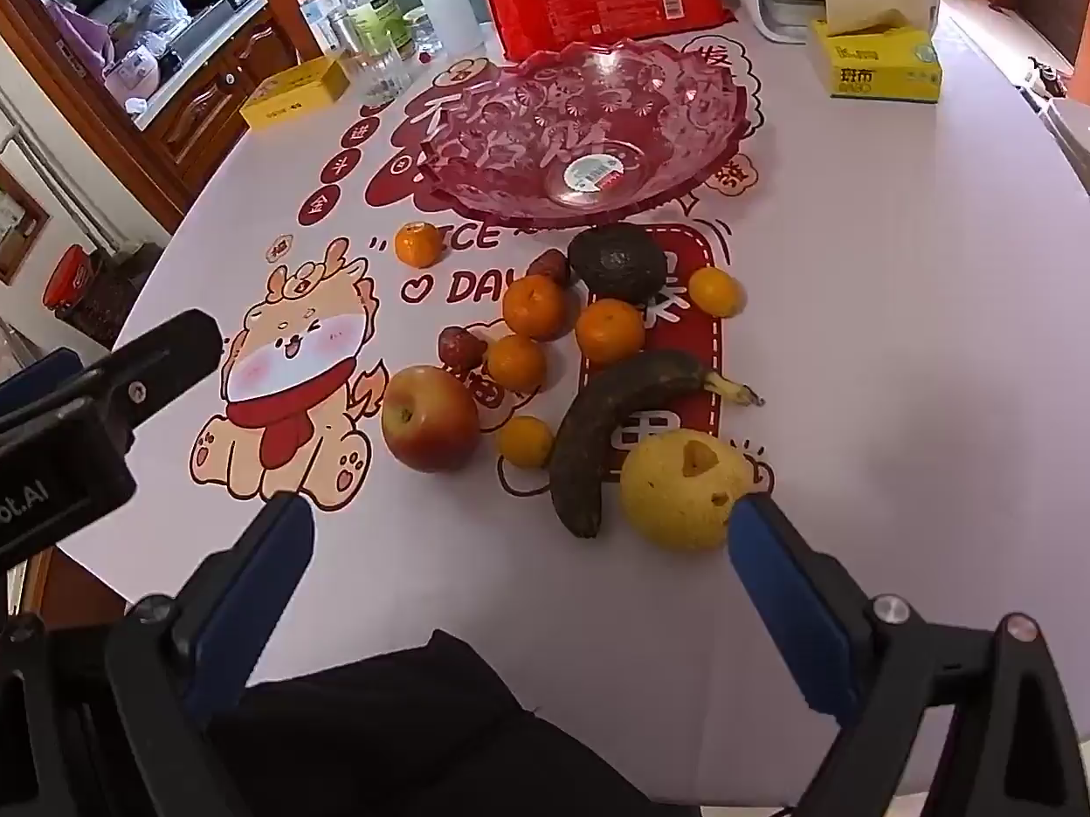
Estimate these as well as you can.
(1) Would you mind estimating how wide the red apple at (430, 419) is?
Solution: 6.4 centimeters.
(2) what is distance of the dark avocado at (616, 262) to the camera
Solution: 34.6 centimeters.
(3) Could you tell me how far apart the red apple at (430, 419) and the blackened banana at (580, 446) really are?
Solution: 9.1 centimeters.
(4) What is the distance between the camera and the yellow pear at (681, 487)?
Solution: 24.6 centimeters.
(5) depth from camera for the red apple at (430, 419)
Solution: 31.6 centimeters.
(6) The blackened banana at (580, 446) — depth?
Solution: 30.6 centimeters.
